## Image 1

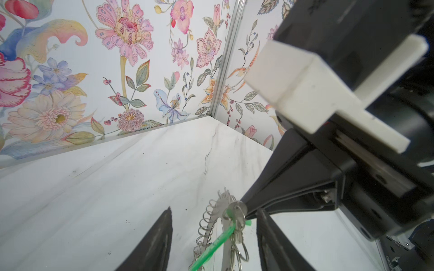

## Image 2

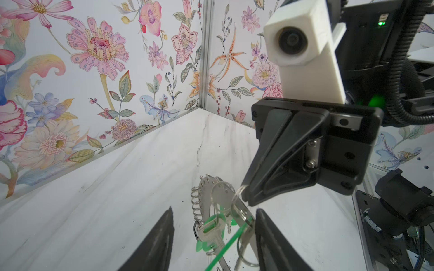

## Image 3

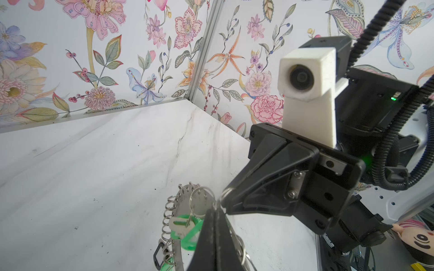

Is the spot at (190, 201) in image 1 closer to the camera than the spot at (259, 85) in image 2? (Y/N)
Y
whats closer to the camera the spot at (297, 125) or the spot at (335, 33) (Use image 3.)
The spot at (297, 125)
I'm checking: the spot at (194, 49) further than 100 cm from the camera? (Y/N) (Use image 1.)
N
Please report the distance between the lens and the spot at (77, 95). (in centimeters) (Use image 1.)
Around 38 cm
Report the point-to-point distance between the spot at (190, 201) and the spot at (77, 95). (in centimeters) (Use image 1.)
Around 38 cm
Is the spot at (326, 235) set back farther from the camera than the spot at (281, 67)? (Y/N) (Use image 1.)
Y
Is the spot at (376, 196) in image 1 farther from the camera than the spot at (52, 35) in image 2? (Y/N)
N
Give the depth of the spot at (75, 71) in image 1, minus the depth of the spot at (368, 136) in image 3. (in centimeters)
20 cm
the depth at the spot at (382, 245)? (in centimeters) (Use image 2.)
Around 35 cm
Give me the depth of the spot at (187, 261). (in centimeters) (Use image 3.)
Around 27 cm
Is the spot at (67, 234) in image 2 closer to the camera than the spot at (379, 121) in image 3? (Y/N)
N
